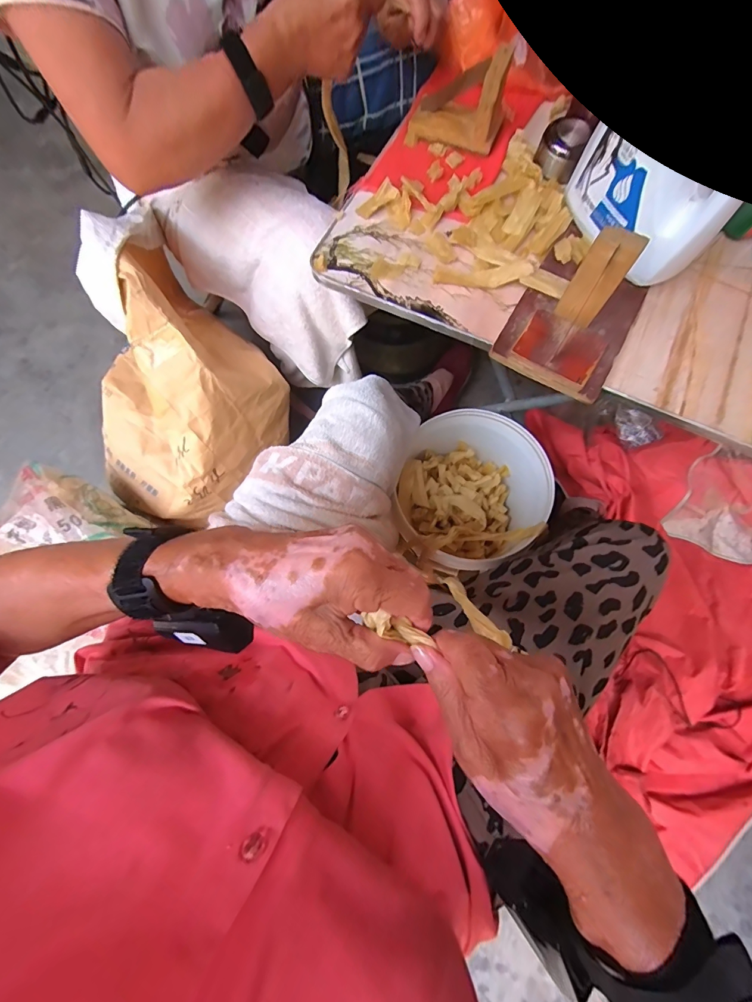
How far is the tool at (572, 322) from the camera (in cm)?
38.3
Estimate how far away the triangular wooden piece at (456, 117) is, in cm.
48.3
